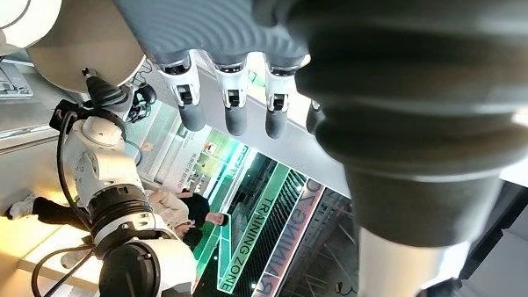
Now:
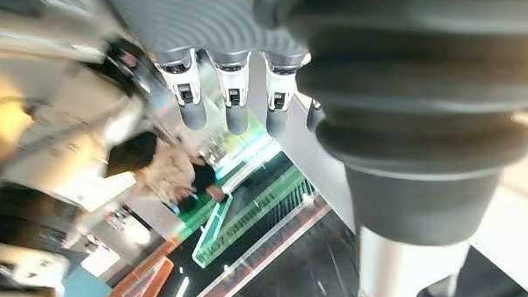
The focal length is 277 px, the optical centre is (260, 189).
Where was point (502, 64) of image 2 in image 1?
on the gripper
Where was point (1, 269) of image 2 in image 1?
moved
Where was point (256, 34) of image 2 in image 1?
on the gripper
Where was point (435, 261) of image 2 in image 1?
on the gripper
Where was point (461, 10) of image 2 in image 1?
on the gripper
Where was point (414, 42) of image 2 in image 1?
on the gripper
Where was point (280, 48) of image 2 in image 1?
on the gripper
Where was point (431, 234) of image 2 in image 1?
on the gripper
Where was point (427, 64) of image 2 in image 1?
on the gripper
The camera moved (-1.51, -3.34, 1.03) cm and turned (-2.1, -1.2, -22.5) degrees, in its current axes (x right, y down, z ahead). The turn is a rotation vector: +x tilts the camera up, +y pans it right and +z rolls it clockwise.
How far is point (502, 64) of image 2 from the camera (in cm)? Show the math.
Match in image 1: it moves with the camera, so can't triangulate
Depth by eye ≈ 4.8 cm
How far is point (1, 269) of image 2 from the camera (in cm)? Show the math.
Match in image 1: it moved, so can't triangulate
Depth by eye ≈ 17.2 cm
